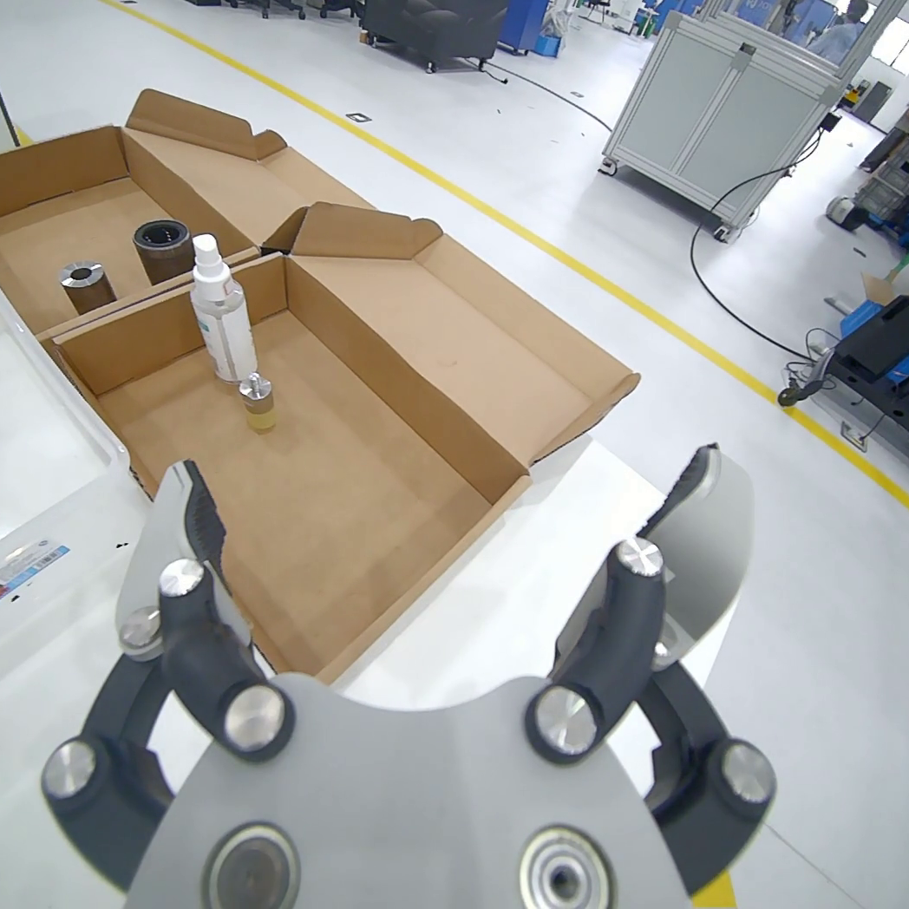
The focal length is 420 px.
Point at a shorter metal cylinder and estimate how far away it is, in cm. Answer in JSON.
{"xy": [88, 286], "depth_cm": 36.6}
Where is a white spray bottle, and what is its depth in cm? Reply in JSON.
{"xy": [223, 319], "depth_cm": 33.3}
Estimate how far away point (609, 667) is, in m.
0.068
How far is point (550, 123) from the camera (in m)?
3.002
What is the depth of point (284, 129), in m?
1.996
